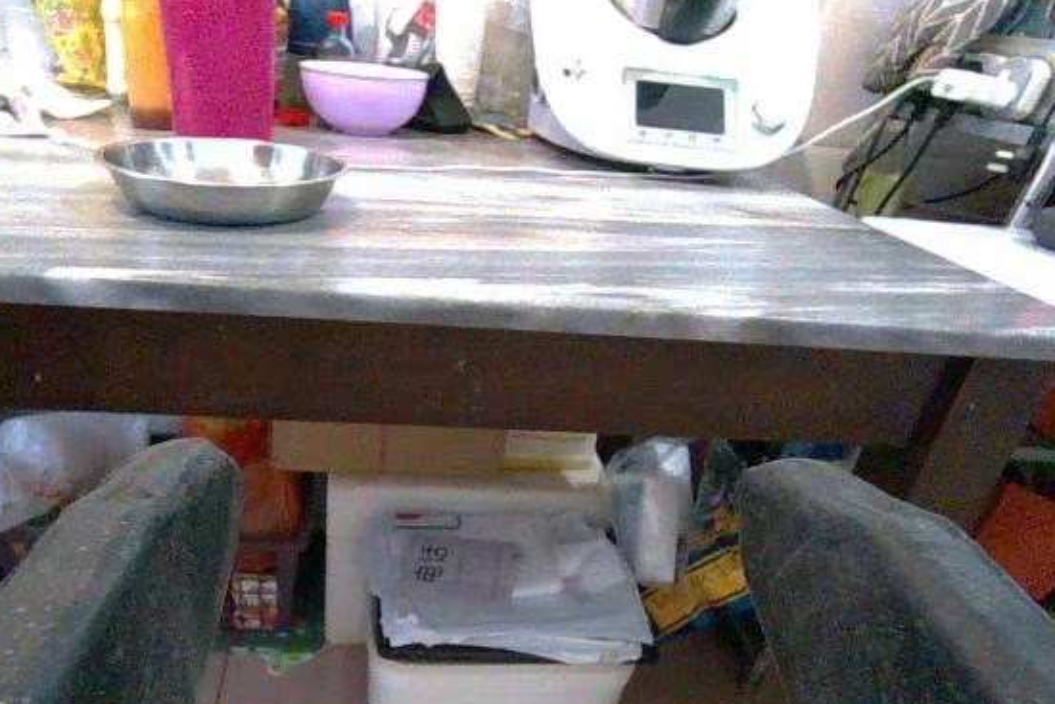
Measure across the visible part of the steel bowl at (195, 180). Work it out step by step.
True span ≈ 13.0 cm
Edge pixels: (113, 177), (333, 185)
Apparent span = √((333 − 113)² + (185 − 177)²) = 220 px
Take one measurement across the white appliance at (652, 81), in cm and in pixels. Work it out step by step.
True span ≈ 28.2 cm
Edge pixels: (538, 81), (814, 81)
Apparent span = 814 − 538 = 276 px
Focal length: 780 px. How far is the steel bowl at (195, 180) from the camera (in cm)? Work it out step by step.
Depth = focal length × true span / apparent span = 780 × 13.0 / 220 = 46.1 cm
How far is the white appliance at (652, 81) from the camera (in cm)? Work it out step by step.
Depth = focal length × true span / apparent span = 780 × 28.2 / 276 = 79.7 cm
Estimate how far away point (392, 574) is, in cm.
87.8
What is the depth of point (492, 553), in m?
0.91
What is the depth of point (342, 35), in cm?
86.3
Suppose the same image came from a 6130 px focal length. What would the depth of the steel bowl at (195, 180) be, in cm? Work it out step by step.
Depth = focal length × true span / apparent span = 6130 × 13.0 / 220 = 362.2 cm
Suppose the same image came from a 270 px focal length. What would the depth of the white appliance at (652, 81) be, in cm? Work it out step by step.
Depth = focal length × true span / apparent span = 270 × 28.2 / 276 = 27.6 cm
